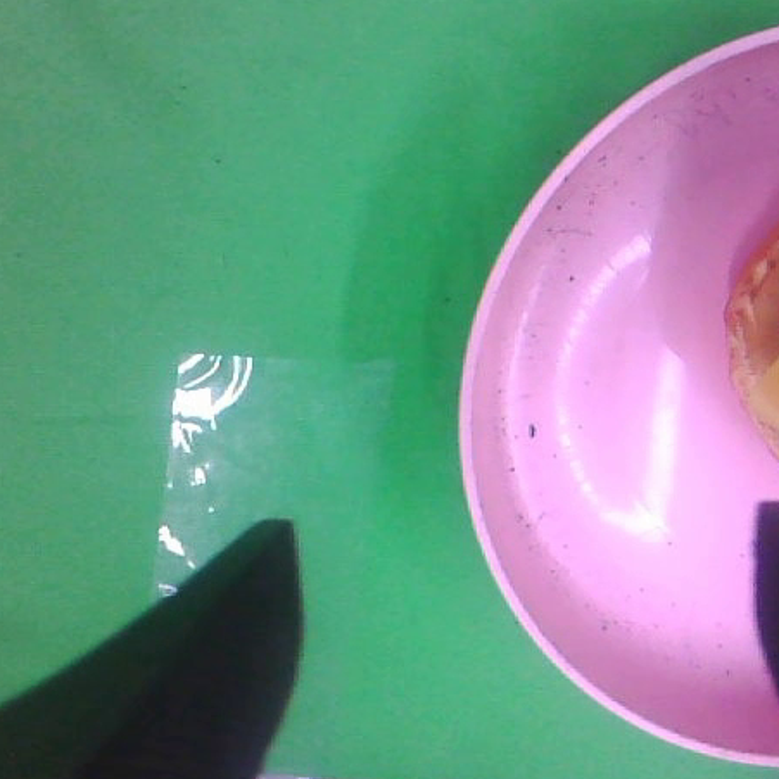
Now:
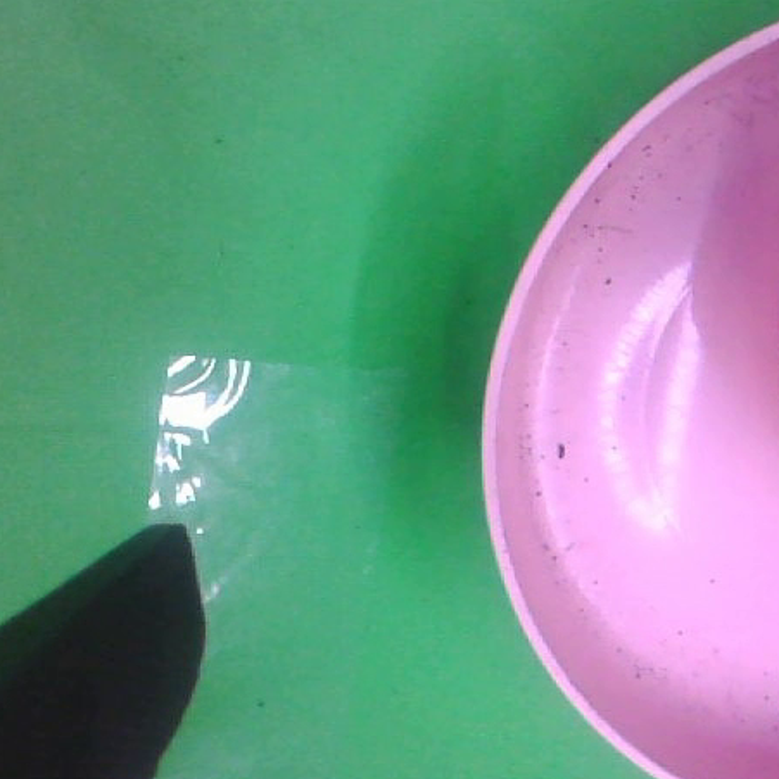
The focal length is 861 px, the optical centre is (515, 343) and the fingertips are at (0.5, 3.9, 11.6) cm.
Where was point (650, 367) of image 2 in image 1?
[611, 355]
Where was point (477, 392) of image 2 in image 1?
[455, 381]
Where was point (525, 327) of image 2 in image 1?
[497, 321]
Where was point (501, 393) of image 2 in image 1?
[476, 380]
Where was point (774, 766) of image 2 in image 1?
[725, 704]
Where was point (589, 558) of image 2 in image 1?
[559, 525]
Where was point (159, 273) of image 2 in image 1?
[168, 279]
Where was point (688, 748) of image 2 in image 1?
[648, 690]
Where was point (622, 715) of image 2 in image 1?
[590, 663]
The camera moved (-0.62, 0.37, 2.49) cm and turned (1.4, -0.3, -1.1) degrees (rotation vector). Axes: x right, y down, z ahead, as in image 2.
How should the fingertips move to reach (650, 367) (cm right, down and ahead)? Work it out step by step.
Same point in image 1: (611, 355)
Lens distortion: small
Without the rotation = (611, 355) rotated by (-1.4, 0.3, 1.1) degrees = (615, 378)
Parallax in x = 615 − 650 = -35 px
Pixels from centre = 615 − 515 = 100 px
Depth = (focal length × move right − pixels from centre × move ahead) / parallax = (861 × (-0.62) − 100 × 2.49) / (-35) = (-533.82 − 249) / (-35) = -782.82 / (-35) = 22.4 cm
Right of the camera = (x − centre x) × depth / focal length = (650 − 515) × 22.4 / 861 = 3.5 cm
Down from the camera = (y − centre y) × depth / focal length = (367 − 343) × 22.4 / 861 = 0.6 cm
Offset = (right, down, depth) − fingertips = (3.5, 0.6, 22.4) − (0.5, 3.9, 11.6) = (3.0, -3.3, 10.8) cm
Between the fingers? no
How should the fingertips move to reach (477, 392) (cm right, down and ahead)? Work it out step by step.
Same point in image 1: (455, 381)
Lens distortion: small
Without the rotation = (455, 381) rotated by (-1.4, 0.3, 1.1) degrees = (459, 401)
Parallax in x = 459 − 477 = -18 px
Pixels from centre = 459 − 515 = -56 px
Depth = (focal length × move right − pixels from centre × move ahead) / parallax = (861 × (-0.62) − (-56) × 2.49) / (-18) = (-533.82 − (-139.44)) / (-18) = -394.38 / (-18) = 21.9 cm
Right of the camera = (x − centre x) × depth / focal length = (477 − 515) × 21.9 / 861 = -1.0 cm
Down from the camera = (y − centre y) × depth / focal length = (392 − 343) × 21.9 / 861 = 1.2 cm
Offset = (right, down, depth) − fingertips = (-1.0, 1.2, 21.9) − (0.5, 3.9, 11.6) = (-1.5, -2.7, 10.3) cm
Between the fingers? no
